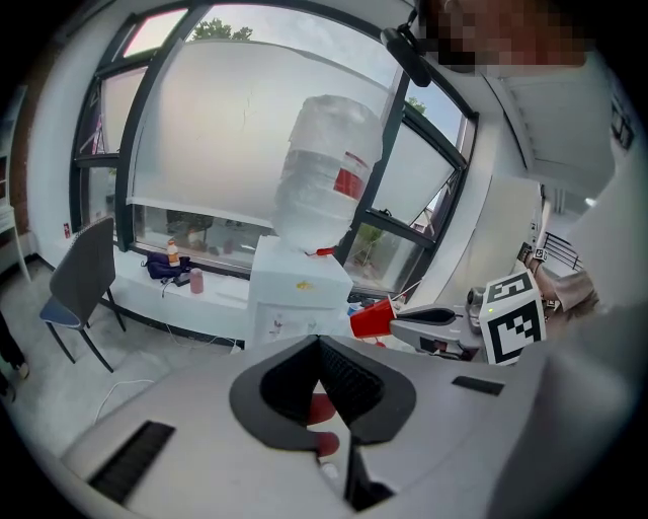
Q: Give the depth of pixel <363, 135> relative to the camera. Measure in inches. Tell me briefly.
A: The depth at pixel <363, 135> is 12.4 inches.
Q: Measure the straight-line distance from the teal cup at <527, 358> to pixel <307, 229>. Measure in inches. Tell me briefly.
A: I can't spot any teal cup.
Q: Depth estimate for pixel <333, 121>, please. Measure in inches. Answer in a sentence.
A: The estimated depth of pixel <333, 121> from the camera is 11.3 inches.
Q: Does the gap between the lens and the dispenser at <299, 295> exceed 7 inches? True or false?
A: true
